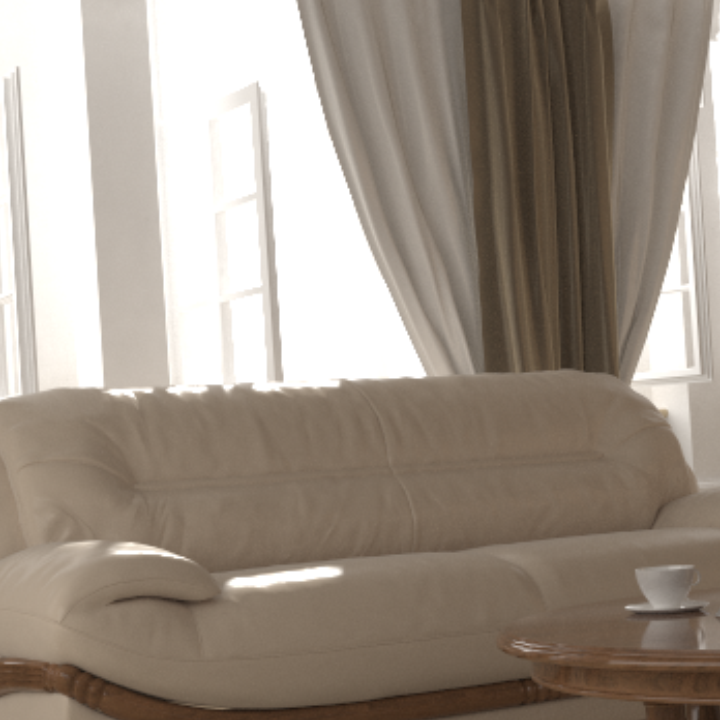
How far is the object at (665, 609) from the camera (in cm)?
323.2
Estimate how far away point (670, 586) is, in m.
3.202
